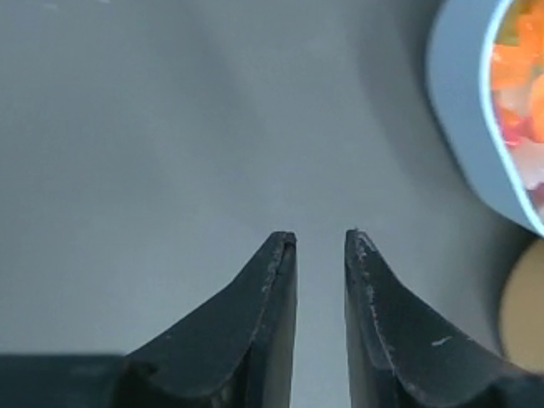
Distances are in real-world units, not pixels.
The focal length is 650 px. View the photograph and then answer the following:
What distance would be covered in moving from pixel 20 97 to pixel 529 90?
159 mm

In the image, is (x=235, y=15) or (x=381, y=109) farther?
(x=381, y=109)

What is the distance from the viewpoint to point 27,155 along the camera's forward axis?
0.642 ft

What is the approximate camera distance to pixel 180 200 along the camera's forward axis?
8.31 inches

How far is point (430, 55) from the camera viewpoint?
206 millimetres

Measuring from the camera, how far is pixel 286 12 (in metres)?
0.20

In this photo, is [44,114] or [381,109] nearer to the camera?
[44,114]

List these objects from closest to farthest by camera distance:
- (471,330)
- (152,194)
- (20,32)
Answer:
(20,32), (152,194), (471,330)

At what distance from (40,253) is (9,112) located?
4.4 centimetres

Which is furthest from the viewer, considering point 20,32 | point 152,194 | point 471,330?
point 471,330

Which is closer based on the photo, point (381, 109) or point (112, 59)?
point (112, 59)

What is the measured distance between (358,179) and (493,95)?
5.3cm

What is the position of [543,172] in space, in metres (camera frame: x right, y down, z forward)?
(0.091, -0.011, 0.213)

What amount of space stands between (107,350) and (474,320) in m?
0.14

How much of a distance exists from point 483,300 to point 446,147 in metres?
0.07

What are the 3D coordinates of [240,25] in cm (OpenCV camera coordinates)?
(-1.0, -5.6, 20.1)

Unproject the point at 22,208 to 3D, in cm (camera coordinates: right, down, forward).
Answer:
(-7.4, 0.1, 19.9)

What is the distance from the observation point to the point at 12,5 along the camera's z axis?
18.4 centimetres

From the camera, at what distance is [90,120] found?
7.78 inches

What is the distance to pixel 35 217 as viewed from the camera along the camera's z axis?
0.20 metres

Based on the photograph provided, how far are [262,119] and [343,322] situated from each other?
8.1 centimetres

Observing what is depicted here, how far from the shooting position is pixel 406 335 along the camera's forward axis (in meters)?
0.09

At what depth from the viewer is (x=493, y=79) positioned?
7.86 inches
